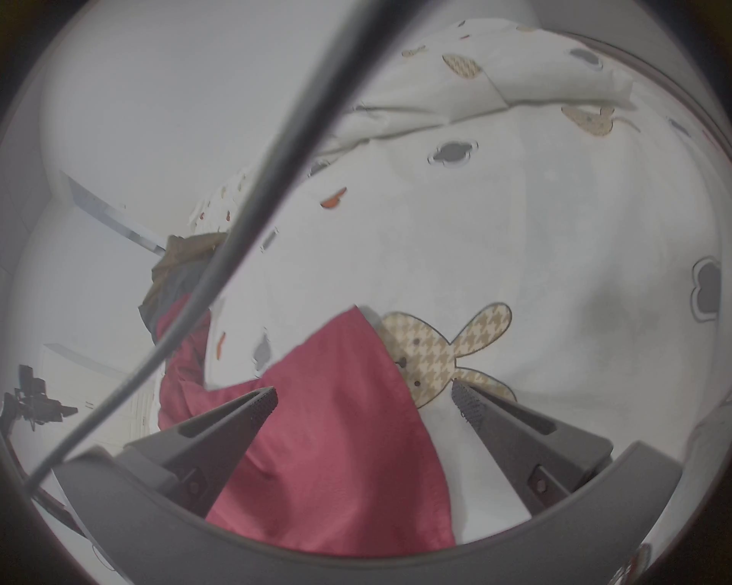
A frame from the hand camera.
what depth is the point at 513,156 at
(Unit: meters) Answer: 0.112 meters
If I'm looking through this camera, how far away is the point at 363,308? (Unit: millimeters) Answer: 133 millimeters
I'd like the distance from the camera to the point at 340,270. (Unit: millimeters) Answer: 163 millimeters
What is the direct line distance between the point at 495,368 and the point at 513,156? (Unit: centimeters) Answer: 15.6 centimeters
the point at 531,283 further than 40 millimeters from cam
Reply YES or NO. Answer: YES
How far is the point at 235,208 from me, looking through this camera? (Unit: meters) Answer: 0.605 meters
